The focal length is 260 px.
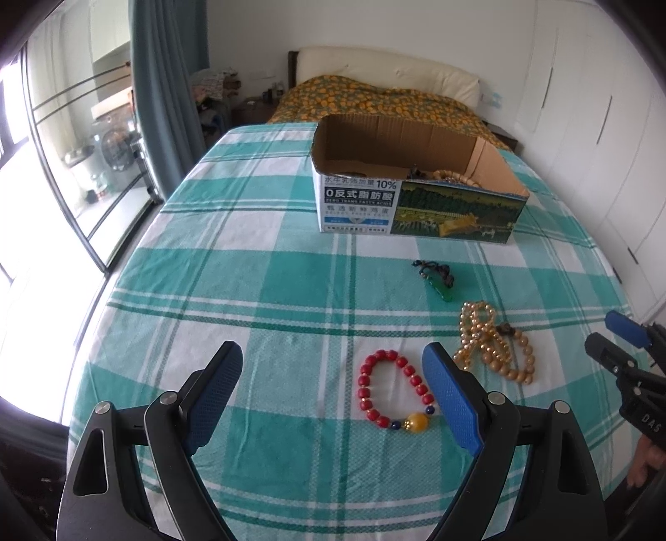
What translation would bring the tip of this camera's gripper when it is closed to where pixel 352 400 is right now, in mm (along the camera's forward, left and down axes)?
(57, -17, 65)

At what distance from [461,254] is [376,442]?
0.24 metres

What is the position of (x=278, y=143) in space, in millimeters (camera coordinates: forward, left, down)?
(496, 113, -285)

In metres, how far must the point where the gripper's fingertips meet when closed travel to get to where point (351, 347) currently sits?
0.09

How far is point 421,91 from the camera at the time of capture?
165.6 centimetres

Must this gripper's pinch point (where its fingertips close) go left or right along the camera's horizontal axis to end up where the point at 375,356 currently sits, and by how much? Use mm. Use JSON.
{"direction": "right", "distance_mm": 38}

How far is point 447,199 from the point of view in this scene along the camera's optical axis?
263 millimetres

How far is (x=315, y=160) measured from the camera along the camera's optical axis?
28.6cm

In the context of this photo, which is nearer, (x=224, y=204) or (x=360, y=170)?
(x=224, y=204)

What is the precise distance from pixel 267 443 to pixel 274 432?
0.43 inches

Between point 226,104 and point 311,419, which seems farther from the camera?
point 226,104

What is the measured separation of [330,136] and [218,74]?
2.03 metres

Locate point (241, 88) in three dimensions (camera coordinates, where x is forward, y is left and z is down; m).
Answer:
(1.821, 0.837, -1.754)

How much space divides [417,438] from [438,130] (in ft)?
1.47

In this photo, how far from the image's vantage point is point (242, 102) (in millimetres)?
1876

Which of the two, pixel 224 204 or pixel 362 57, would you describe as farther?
pixel 362 57

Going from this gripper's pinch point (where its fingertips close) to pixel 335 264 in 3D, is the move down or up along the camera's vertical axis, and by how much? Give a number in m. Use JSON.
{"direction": "up", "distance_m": 0.047}

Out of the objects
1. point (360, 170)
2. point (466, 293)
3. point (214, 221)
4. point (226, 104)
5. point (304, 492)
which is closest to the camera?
point (304, 492)

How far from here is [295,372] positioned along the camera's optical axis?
7.92 inches

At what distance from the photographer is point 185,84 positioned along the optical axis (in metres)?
1.13

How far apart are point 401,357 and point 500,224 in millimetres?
229

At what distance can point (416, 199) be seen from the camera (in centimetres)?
26.5

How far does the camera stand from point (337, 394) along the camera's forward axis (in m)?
0.19

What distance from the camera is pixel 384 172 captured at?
1.351ft

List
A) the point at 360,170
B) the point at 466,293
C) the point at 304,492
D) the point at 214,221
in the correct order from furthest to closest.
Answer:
the point at 360,170 > the point at 214,221 > the point at 466,293 > the point at 304,492

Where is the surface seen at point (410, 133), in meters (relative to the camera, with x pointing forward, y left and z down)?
(0.379, -0.137, -0.245)

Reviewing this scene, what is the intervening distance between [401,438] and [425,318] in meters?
0.12
